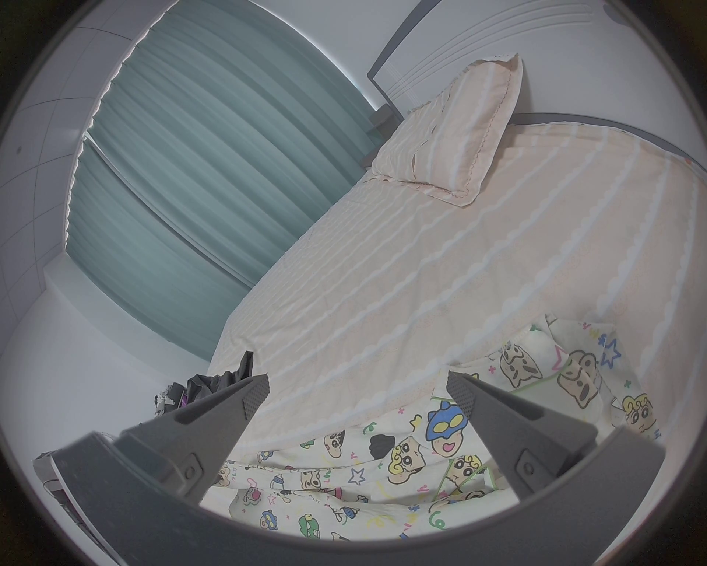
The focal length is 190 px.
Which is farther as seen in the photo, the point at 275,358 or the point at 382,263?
the point at 275,358

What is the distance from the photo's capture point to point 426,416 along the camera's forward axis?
0.533 ft

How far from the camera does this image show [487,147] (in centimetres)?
30.7

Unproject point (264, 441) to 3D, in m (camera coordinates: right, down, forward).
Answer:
(-0.189, 0.334, 0.311)

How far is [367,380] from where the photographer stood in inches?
10.22

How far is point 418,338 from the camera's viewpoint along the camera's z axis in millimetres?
244

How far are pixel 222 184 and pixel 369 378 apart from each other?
63.33 inches

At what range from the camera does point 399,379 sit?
228 mm

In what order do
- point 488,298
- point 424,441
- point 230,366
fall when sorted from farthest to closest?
point 230,366, point 488,298, point 424,441

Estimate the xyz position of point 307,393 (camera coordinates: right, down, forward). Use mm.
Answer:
(-85, 206, 323)

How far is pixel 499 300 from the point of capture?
0.636 ft

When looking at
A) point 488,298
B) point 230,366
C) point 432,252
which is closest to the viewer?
point 488,298

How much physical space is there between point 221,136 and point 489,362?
1.75m

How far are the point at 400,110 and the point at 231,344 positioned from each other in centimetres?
159.6

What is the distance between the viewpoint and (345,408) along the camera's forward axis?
0.25 meters

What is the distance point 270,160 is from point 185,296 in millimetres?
1527

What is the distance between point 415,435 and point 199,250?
1.89 m

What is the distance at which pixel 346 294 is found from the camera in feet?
1.41

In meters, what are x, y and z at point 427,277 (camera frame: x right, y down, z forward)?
(0.119, -0.010, 0.296)

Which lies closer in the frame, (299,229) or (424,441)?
(424,441)

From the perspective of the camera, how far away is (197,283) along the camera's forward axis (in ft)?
4.92

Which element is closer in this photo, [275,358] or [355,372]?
[355,372]

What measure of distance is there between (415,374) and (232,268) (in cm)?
174.4
